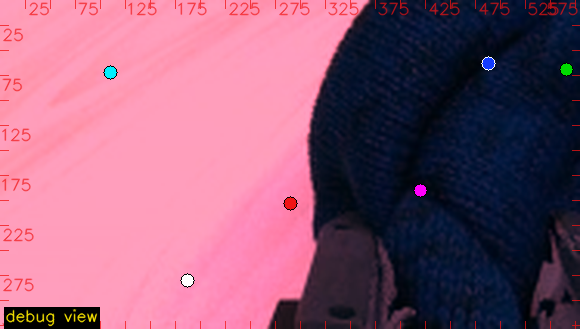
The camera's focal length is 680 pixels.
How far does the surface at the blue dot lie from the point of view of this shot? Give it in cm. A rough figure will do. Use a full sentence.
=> Seen from the camera, the surface at the blue dot lies at a depth of 10 centimeters.
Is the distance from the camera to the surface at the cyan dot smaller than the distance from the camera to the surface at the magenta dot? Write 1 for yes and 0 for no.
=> 0
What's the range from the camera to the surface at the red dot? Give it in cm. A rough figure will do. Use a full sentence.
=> The range from the camera to the surface at the red dot is 22 centimeters.
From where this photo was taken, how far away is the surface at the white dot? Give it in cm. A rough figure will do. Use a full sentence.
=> The surface at the white dot is at a depth of 20 centimeters.
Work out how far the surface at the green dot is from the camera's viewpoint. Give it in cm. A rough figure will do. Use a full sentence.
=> The z-distance from the camera to the surface at the green dot is 9 centimeters.
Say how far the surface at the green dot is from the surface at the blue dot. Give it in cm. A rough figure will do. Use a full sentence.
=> Taking depth into account, the surface at the green dot and the surface at the blue dot are 1 centimeter apart.
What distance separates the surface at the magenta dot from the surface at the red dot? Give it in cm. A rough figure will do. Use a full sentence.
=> The surface at the red dot lies at a distance from the surface at the magenta dot of about 12 centimeters.
